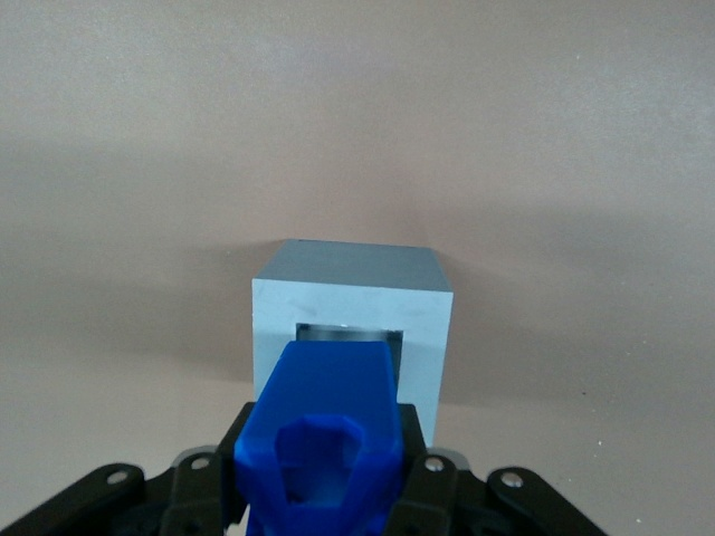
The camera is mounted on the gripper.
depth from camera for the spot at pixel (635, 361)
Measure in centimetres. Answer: 28.8 centimetres.
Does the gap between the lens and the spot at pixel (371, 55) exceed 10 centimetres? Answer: Yep.
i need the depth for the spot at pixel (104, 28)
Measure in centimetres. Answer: 23.3 centimetres.
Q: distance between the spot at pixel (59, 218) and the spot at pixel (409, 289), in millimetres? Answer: 223 millimetres.
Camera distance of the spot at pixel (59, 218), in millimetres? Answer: 263 millimetres.
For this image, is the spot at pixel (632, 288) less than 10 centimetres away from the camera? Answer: Nope.
